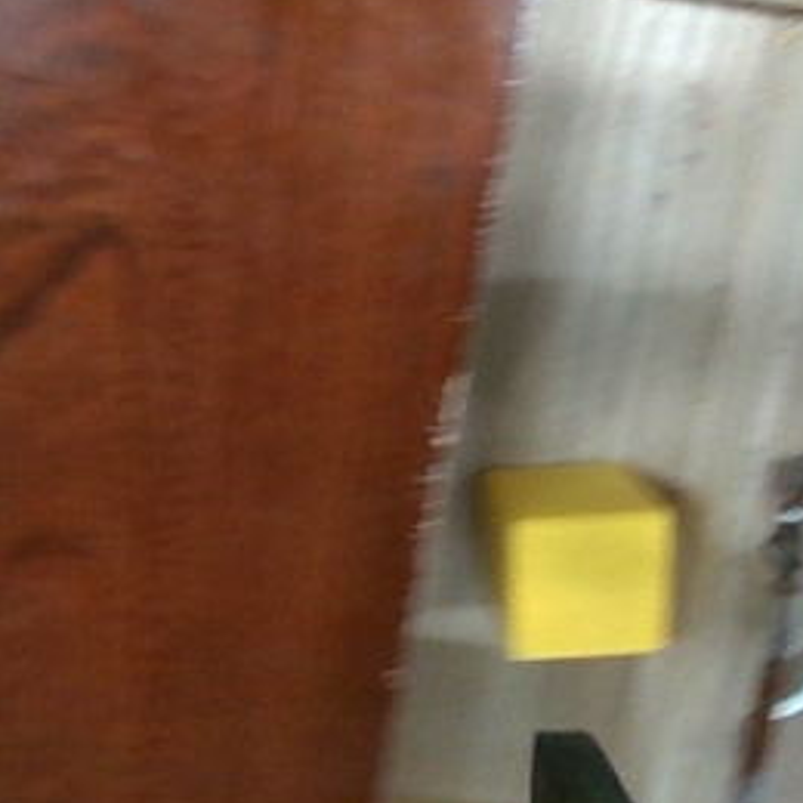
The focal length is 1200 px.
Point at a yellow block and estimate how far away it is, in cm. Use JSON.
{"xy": [575, 535], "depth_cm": 37.8}
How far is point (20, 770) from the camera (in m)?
0.350
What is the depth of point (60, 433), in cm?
32.7
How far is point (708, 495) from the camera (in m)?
0.404
